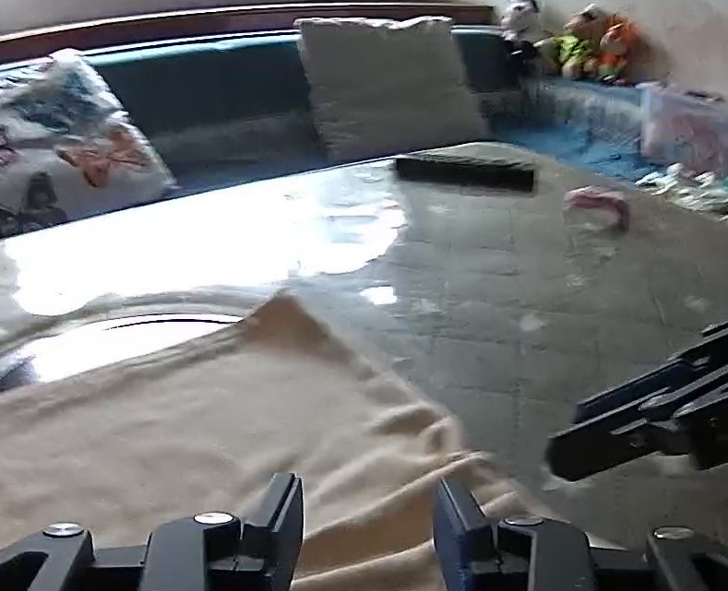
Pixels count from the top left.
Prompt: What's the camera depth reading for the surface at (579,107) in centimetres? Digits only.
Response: 227.4

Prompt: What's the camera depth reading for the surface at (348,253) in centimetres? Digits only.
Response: 55.3

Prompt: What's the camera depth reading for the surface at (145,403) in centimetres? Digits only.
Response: 36.4

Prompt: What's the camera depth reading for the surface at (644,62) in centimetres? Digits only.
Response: 218.7

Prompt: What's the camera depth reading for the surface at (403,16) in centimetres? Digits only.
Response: 274.5

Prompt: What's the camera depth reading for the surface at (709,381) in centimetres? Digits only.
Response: 20.1

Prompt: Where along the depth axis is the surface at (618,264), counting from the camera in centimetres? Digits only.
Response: 54.6

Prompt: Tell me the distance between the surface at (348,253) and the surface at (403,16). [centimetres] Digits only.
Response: 248.3

